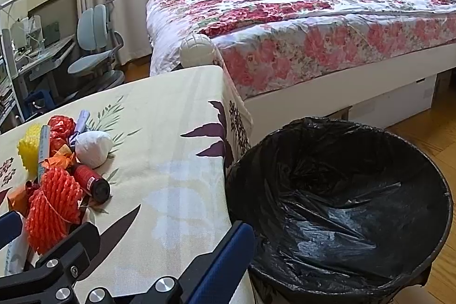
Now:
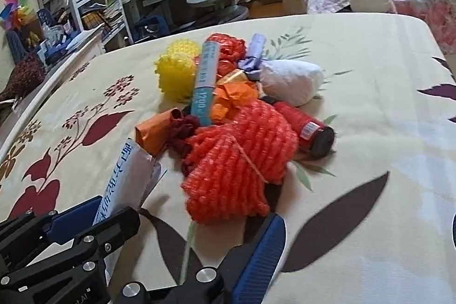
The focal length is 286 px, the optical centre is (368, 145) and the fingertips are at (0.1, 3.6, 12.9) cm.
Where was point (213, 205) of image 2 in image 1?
[37, 236]
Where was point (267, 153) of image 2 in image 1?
[59, 199]
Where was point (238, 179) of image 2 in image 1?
[46, 217]
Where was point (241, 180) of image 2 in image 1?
[48, 218]
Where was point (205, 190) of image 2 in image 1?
[32, 226]
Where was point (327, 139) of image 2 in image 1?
[103, 188]
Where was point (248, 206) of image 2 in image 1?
[56, 236]
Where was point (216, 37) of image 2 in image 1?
[54, 119]
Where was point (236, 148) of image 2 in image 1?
[43, 198]
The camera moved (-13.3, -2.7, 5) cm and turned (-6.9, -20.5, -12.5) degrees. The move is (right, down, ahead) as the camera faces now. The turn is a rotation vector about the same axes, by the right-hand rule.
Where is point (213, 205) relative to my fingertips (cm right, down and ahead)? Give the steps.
Same point in image 1: (37, 236)
Lens distortion: too large to triangulate
Estimated depth ≈ 12.9 cm
Right of the camera ≈ -7.9 cm
Down from the camera ≈ 3.1 cm
From the fingertips = (right, down, depth) − fingertips = (-7.9, 3.1, 12.9) − (0.1, 3.6, 12.9) = (-8.0, -0.5, 0.0) cm
Is that point where the fingertips would close? no
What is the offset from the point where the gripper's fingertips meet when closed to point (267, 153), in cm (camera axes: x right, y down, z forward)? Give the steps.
Same point in image 1: (59, 199)
Lens distortion: too large to triangulate
Estimated depth ≈ 14.5 cm
Right of the camera ≈ -5.3 cm
Down from the camera ≈ 0.4 cm
From the fingertips = (right, down, depth) − fingertips = (-5.3, 0.4, 14.5) − (0.1, 3.6, 12.9) = (-5.4, -3.2, 1.6) cm
Is that point where the fingertips would close? no
